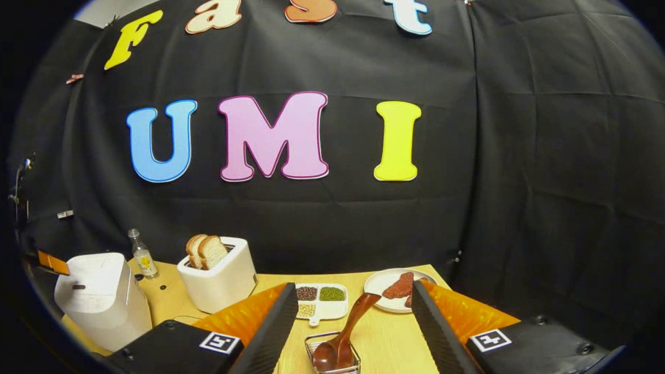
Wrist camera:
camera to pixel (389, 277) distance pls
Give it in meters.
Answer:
0.626 m
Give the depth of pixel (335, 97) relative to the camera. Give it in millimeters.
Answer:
717 mm
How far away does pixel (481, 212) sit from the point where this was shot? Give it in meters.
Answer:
0.786 m
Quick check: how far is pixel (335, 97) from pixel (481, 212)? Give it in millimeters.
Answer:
737 mm
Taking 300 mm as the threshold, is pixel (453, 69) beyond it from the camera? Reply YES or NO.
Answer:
YES
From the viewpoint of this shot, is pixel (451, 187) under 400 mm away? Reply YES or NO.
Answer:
NO
